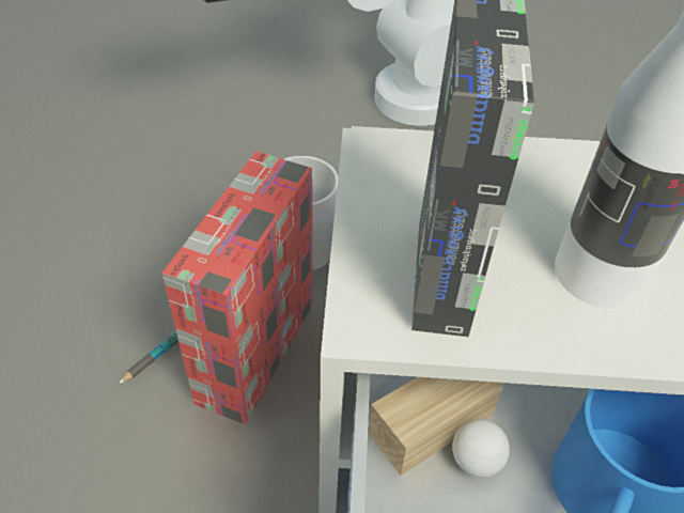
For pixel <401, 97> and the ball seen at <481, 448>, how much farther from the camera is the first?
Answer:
I'd say 52.3 centimetres.
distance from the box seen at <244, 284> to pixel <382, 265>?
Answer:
I'd say 14.8 centimetres.
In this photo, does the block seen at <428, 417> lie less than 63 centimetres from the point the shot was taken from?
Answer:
yes
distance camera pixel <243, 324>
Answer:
I'd say 60.2 centimetres.
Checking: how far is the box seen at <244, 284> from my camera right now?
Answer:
Around 57.5 centimetres.
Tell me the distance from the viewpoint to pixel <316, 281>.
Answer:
Pixel <316, 281> sits about 82.4 centimetres away.
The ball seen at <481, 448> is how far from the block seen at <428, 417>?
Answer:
I get 4.1 centimetres.
